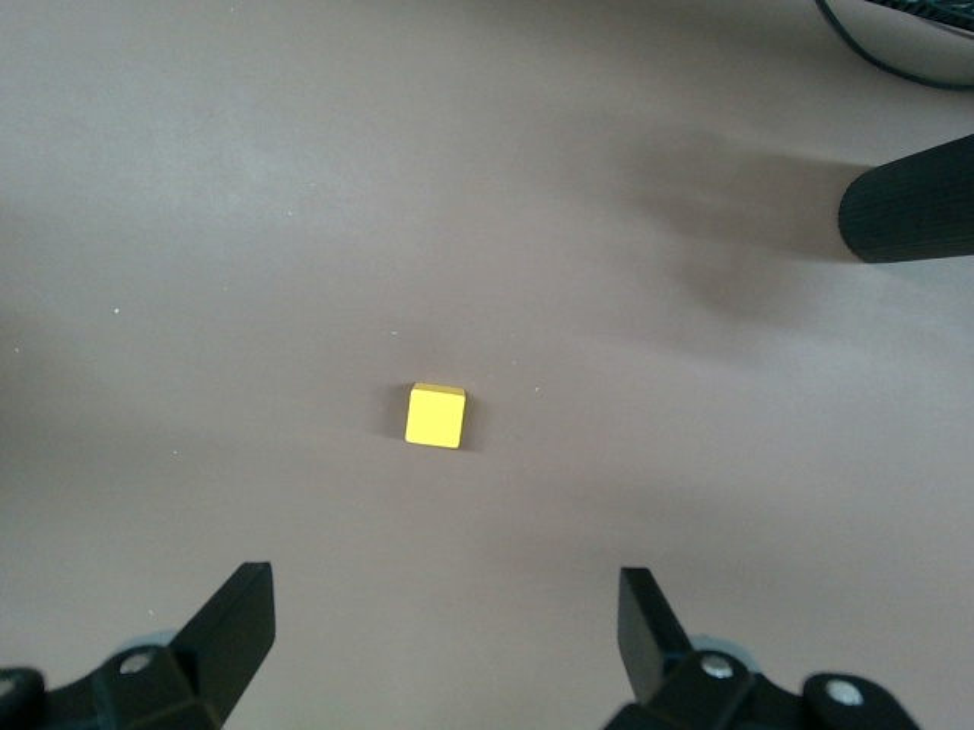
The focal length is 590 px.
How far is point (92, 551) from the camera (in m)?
0.587
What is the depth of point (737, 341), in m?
0.595
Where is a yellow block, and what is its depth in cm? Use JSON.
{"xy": [434, 425], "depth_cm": 54.1}
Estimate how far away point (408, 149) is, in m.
0.558
